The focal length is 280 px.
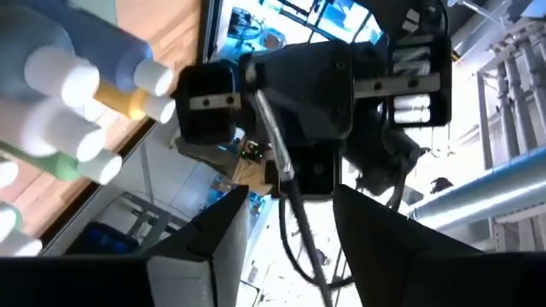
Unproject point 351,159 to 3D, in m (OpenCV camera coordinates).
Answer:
(0.073, 0.007, 0.258)

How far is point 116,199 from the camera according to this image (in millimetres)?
2845

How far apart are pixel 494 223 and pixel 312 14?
3.758 m

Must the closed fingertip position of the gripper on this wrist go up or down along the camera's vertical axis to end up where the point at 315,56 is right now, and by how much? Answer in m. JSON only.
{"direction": "up", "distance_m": 0.070}

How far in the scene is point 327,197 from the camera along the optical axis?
20.2cm

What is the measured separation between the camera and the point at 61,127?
179mm

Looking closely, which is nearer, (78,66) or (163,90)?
(78,66)

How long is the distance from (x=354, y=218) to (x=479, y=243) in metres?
2.822

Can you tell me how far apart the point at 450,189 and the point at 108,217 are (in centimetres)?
323.7

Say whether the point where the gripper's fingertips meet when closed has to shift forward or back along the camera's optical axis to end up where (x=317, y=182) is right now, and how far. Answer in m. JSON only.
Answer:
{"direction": "forward", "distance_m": 0.095}

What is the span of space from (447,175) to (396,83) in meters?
3.486

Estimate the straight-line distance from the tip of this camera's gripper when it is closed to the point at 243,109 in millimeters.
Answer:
102

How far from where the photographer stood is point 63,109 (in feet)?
0.598

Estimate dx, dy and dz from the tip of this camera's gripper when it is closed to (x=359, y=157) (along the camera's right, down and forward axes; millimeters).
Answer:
(70, -13, 147)

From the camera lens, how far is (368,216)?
0.260 feet

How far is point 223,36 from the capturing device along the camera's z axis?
31.97 inches

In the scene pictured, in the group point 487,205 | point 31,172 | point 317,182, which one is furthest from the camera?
point 487,205

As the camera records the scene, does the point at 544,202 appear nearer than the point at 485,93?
Yes

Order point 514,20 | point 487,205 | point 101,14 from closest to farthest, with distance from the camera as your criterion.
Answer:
point 101,14, point 487,205, point 514,20

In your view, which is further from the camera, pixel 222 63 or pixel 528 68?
pixel 528 68

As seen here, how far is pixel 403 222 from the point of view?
74mm

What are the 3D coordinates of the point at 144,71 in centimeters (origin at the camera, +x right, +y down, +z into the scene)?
(-10.8, -6.8, 23.5)

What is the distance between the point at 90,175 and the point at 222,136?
0.380ft

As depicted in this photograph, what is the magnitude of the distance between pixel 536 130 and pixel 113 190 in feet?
12.897

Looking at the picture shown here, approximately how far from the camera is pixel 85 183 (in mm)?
522

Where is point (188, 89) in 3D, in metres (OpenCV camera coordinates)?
(-0.064, -0.048, 0.216)

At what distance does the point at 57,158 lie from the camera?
8.31 inches
